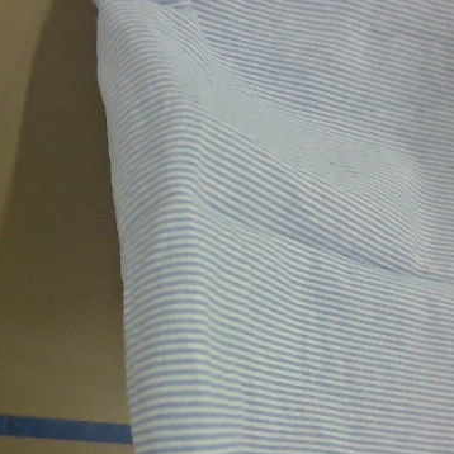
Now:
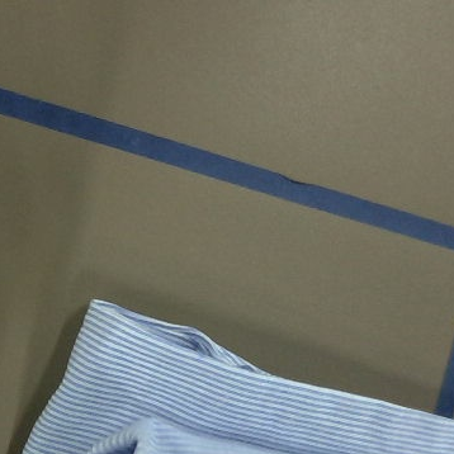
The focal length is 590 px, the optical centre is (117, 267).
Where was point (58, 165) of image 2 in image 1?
out of view
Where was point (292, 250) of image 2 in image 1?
out of view
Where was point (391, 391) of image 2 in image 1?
out of view
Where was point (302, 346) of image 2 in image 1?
out of view
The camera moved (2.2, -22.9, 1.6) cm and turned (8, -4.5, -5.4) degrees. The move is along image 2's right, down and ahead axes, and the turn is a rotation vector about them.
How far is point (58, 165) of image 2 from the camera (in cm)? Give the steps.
In image 1: out of view, so can't triangulate
Depth ≈ 24.0 cm
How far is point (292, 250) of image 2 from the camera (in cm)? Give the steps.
In image 1: out of view, so can't triangulate
Depth ≈ 25.3 cm
